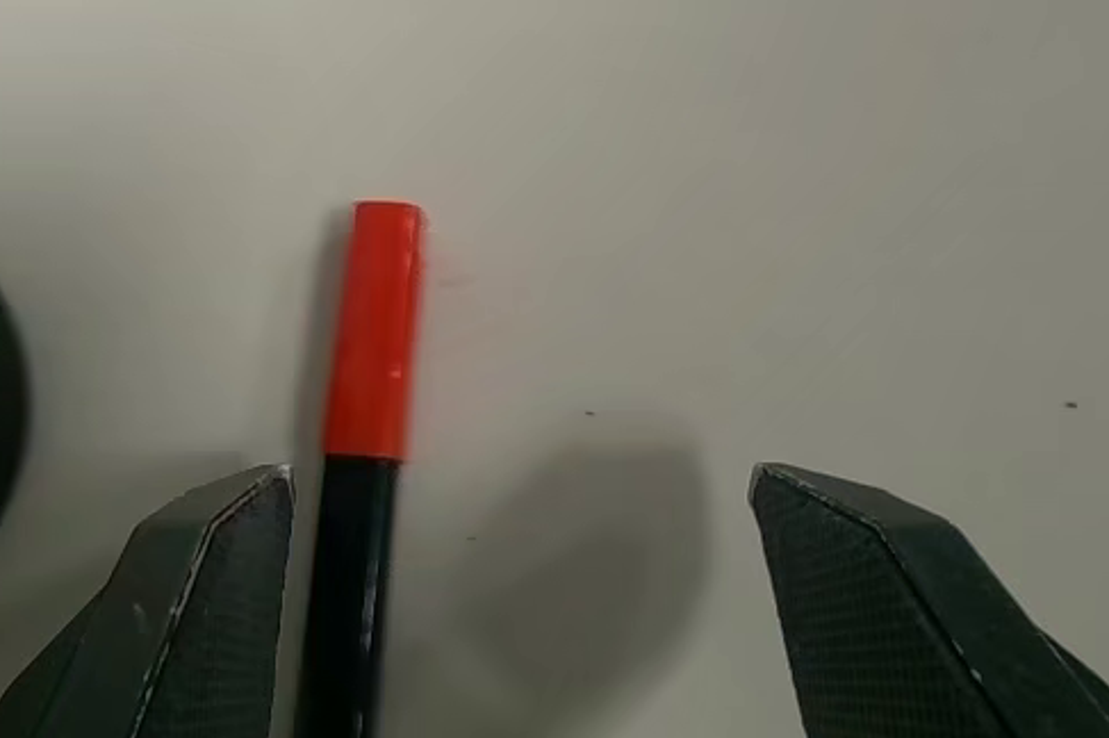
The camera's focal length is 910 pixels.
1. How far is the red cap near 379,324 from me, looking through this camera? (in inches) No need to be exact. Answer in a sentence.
From where the picture was taken, the red cap near 379,324 is about 4 inches away.
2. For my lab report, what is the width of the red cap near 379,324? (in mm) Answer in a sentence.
Width-wise, the red cap near 379,324 comes in at 10 millimetres.
